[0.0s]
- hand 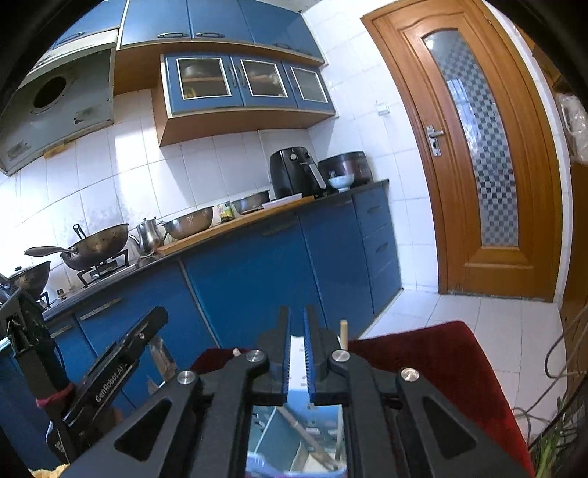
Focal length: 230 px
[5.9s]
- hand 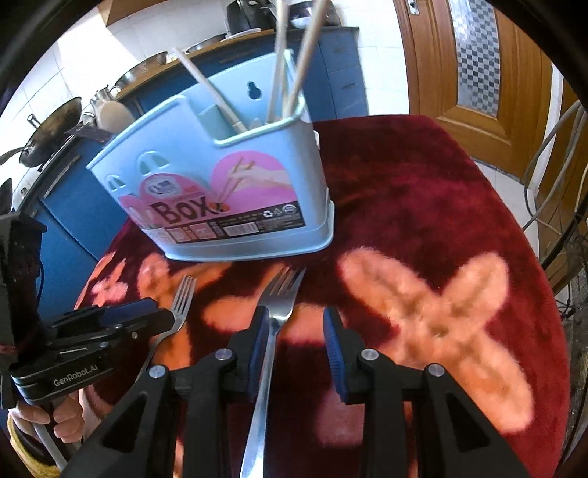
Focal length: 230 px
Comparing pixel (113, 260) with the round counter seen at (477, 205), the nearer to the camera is the round counter seen at (477, 205).
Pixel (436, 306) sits 12.5cm from the camera.
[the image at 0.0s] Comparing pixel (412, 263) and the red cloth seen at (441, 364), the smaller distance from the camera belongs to the red cloth seen at (441, 364).
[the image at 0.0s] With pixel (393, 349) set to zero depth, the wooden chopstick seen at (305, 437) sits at -17.7cm.
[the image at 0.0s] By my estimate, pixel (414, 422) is 4.2cm from the camera.
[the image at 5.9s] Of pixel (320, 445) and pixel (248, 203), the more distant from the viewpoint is pixel (248, 203).
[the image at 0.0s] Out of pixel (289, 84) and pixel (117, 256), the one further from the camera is pixel (289, 84).
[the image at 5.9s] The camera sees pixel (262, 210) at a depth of 15.1cm.
